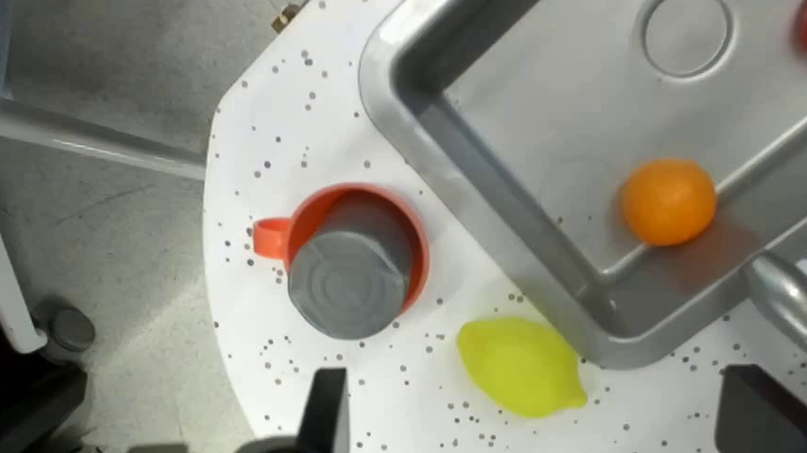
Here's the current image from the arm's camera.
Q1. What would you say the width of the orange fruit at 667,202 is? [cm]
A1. 4.2 cm

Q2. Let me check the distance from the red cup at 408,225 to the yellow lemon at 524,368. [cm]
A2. 8.9 cm

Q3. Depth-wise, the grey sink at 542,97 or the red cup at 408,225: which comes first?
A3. the red cup

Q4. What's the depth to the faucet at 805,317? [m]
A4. 0.249 m

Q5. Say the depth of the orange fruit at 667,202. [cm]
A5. 30.9 cm

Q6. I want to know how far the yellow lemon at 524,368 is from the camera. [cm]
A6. 31.1 cm

